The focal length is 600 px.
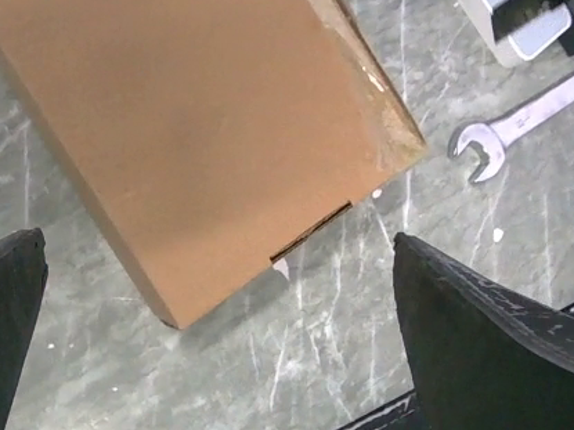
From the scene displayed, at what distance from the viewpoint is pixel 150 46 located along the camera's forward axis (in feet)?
1.005

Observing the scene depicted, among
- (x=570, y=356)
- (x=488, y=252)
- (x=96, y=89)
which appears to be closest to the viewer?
(x=570, y=356)

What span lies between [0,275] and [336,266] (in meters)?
0.306

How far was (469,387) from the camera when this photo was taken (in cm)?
10.3

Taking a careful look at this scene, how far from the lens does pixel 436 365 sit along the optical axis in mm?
120

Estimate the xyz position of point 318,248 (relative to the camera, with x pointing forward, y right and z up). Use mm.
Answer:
(405, 20, -22)

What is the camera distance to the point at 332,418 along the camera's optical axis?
0.398 m

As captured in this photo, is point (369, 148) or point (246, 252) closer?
point (246, 252)

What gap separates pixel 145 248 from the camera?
298mm

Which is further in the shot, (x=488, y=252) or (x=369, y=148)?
(x=488, y=252)

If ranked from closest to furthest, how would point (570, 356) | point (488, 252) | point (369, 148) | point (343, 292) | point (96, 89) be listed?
point (570, 356), point (96, 89), point (369, 148), point (343, 292), point (488, 252)

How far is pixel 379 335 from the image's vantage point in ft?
1.369

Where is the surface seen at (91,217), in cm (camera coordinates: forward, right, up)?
(34.4, -11.5, -0.2)

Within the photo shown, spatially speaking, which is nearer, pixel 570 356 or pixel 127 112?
pixel 570 356

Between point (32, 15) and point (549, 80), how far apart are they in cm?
40.5

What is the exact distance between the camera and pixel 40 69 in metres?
0.285

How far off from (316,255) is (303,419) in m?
0.105

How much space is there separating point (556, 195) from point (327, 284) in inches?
8.47

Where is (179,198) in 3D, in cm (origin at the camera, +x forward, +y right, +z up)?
(30.6, -5.6, 0.9)

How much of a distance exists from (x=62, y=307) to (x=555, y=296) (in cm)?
36.3

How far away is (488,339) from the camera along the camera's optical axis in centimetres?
9.5

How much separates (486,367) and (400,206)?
34.1 cm

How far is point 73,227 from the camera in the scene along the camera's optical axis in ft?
1.128
